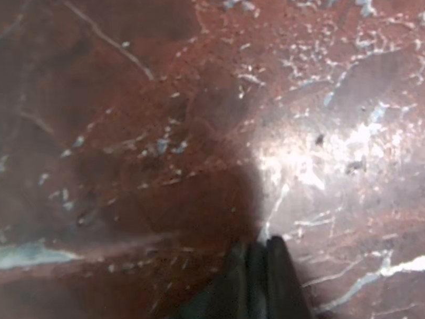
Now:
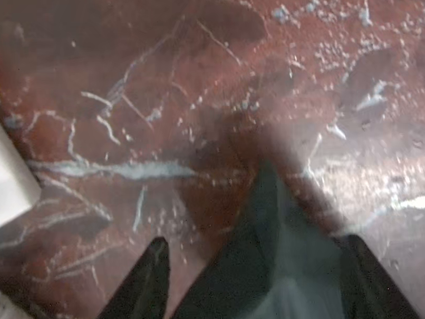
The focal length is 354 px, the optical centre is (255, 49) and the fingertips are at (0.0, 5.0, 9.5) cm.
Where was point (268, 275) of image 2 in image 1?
out of view
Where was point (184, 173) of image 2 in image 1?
[57, 258]
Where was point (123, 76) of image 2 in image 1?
out of view
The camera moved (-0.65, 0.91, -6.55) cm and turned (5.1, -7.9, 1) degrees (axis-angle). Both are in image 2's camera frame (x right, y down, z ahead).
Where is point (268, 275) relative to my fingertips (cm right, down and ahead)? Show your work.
In image 1: out of view, so can't triangulate
Depth ≈ 12.8 cm
Right of the camera ≈ 0.5 cm
Down from the camera ≈ 7.6 cm
From the fingertips = (right, down, depth) - fingertips = (0.5, 7.6, 12.8) - (0.0, 5.0, 9.5) = (0.5, 2.6, 3.3) cm
Between the fingers? no
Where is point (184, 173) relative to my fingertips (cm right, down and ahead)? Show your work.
In image 1: (57, 258)
Lens distortion: small
Corrected for the turn = (57, 258) rotated by (-5.1, 7.9, -1) degrees = (112, 290)
Parallax in y = 290 - 173 = 117 px
Pixels from centre = 290 - 49 = 241 px
Depth = (focal length × move down - pixels from centre × move ahead) / parallax = (354 × 0.91 - 241 × (-6.55)) / 117 = (322.14 - (-1578.55)) / 117 = 1900.69 / 117 = 16.2 cm
Right of the camera ≈ -3.3 cm
Down from the camera ≈ 5.3 cm
From the fingertips = (right, down, depth) - fingertips = (-3.3, 5.3, 16.2) - (0.0, 5.0, 9.5) = (-3.3, 0.3, 6.7) cm
Between the fingers? no
